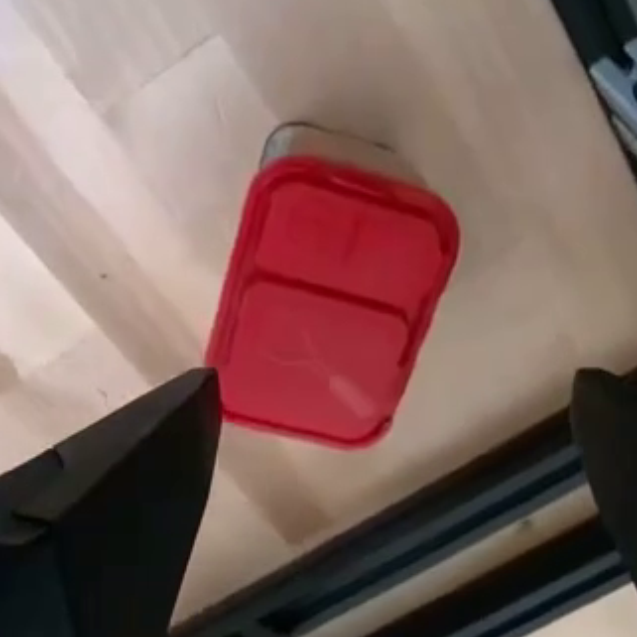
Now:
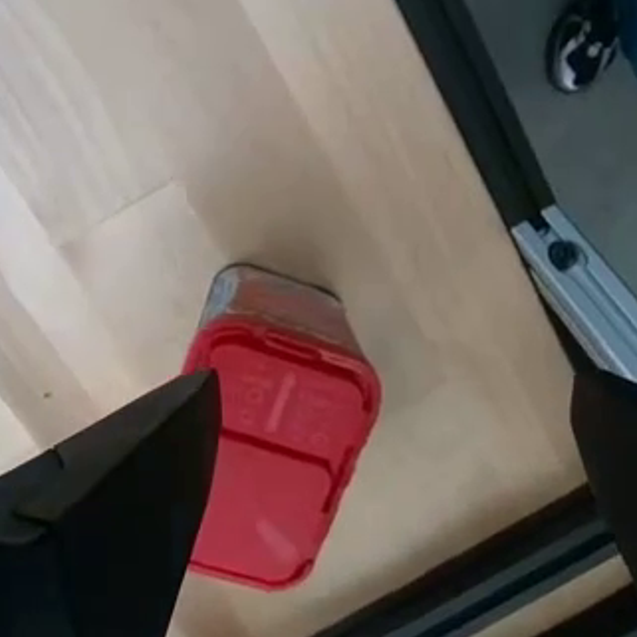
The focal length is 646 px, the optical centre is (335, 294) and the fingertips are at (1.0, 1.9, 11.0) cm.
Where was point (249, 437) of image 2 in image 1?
[315, 285]
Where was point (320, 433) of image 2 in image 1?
[394, 279]
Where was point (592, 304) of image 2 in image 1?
out of view
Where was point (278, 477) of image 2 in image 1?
[350, 328]
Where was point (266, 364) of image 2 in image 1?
[331, 203]
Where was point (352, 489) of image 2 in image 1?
[428, 342]
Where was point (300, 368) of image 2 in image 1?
[369, 206]
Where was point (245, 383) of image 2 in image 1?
[307, 227]
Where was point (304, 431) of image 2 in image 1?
[376, 277]
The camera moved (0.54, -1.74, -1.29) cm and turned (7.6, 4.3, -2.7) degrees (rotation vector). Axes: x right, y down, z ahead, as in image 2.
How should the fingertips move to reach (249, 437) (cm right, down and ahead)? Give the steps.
Same point in image 1: (315, 285)
Lens distortion: small
With the camera's turn undone = (315, 285) rotated by (-7.6, -4.3, 2.7) degrees = (264, 369)
Parallax in y = 369 − 437 = -68 px
Pixels from centre = 369 − 294 = 75 px
Depth = (focal length × move down − pixels from centre × move ahead) ÷ parallax = (646 × (-1.74) − 75 × (-1.29)) ÷ (-68) = (-1124.04 − (-96.75)) ÷ (-68) = -1027.29 ÷ (-68) = 15.1 cm
Right of the camera = (x − centre x) × depth ÷ focal length = (249 − 335) × 15.1 ÷ 646 = -2.0 cm
Down from the camera = (y − centre y) × depth ÷ focal length = (437 − 294) × 15.1 ÷ 646 = 3.3 cm
From the fingertips = (right, down, depth) − fingertips = (-2.0, 3.3, 15.1) − (1.0, 1.9, 11.0) = (-3.0, 1.4, 4.1) cm
Between the fingers? no
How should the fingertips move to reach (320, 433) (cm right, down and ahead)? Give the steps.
Same point in image 1: (394, 279)
Lens distortion: small
With the camera's turn undone = (394, 279) rotated by (-7.6, -4.3, 2.7) degrees = (344, 367)
Parallax in y = 367 − 433 = -66 px
Pixels from centre = 367 − 294 = 73 px
Depth = (focal length × move down − pixels from centre × move ahead) ÷ parallax = (646 × (-1.74) − 73 × (-1.29)) ÷ (-66) = (-1124.04 − (-94.17)) ÷ (-66) = -1029.87 ÷ (-66) = 15.6 cm
Right of the camera = (x − centre x) × depth ÷ focal length = (320 − 335) × 15.6 ÷ 646 = -0.4 cm
Down from the camera = (y − centre y) × depth ÷ focal length = (433 − 294) × 15.6 ÷ 646 = 3.4 cm
From the fingertips = (right, down, depth) − fingertips = (-0.4, 3.4, 15.6) − (1.0, 1.9, 11.0) = (-1.4, 1.5, 4.6) cm
Between the fingers? no
